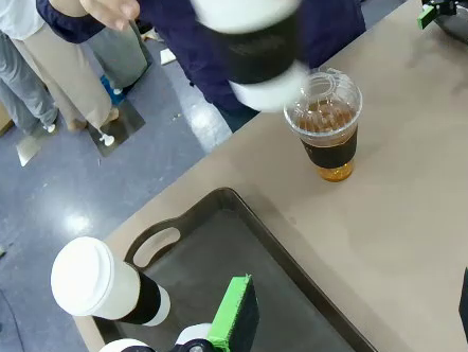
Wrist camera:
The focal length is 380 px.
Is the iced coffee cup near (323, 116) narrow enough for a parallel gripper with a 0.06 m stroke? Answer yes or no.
No.
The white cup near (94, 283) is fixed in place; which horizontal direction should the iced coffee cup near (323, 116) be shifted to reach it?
left
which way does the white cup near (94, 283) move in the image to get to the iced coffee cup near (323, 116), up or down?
up
